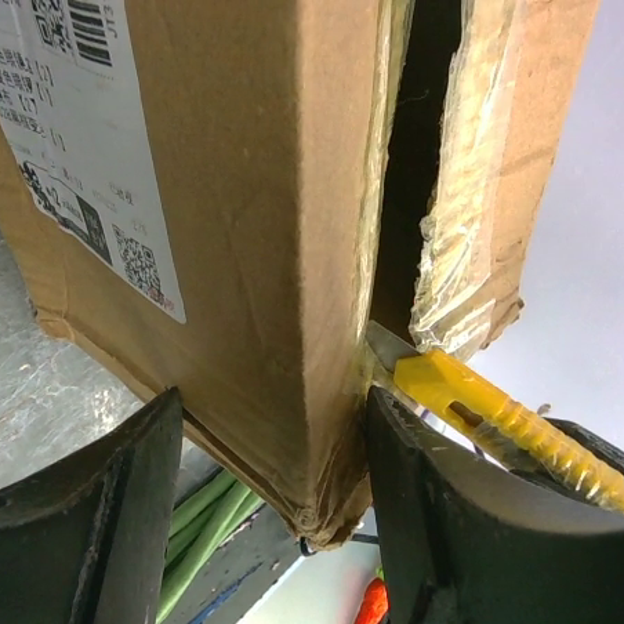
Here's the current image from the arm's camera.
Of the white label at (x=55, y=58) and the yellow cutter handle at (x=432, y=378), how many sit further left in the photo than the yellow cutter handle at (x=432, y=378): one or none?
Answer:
one
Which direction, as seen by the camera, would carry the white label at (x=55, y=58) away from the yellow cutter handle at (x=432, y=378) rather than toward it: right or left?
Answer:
left
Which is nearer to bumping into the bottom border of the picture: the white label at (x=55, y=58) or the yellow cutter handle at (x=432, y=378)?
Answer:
the yellow cutter handle
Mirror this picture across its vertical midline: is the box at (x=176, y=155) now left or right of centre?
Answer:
right
